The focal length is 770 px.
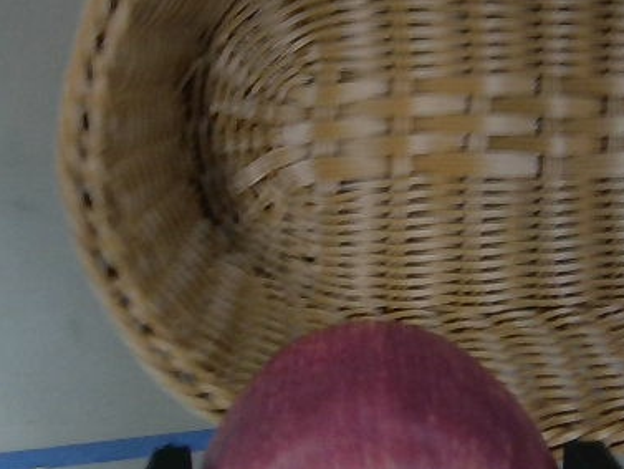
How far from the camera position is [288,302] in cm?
33.7

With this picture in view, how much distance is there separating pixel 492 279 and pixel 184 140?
0.148 meters

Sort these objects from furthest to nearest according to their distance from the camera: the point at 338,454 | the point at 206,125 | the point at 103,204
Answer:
the point at 206,125, the point at 103,204, the point at 338,454

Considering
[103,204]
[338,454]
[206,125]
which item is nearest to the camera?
[338,454]

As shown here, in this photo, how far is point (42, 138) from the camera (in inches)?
12.74

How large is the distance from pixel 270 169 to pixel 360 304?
0.072 metres

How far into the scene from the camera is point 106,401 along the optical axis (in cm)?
34.7

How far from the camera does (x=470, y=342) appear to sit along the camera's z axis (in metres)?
0.336

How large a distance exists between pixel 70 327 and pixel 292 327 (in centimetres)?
9.8

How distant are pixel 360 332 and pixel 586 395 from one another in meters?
0.198

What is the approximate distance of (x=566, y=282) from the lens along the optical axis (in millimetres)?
346

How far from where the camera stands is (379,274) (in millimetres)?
342

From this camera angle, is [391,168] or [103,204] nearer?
[103,204]

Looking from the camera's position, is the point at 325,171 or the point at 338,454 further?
the point at 325,171

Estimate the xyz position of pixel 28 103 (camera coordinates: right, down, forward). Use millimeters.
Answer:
(-118, -55, 320)

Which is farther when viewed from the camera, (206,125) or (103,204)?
(206,125)

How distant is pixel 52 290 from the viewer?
0.336 metres

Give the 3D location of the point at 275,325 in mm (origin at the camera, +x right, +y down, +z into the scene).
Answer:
(-15, 38, 323)

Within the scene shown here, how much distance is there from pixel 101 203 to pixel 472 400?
0.168m

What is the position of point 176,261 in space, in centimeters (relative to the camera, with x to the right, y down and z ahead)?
(-5.3, 1.0, 30.3)

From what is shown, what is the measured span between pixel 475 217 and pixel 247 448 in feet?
0.732

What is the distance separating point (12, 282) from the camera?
1.096ft

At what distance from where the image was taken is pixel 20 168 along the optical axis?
1.067 feet
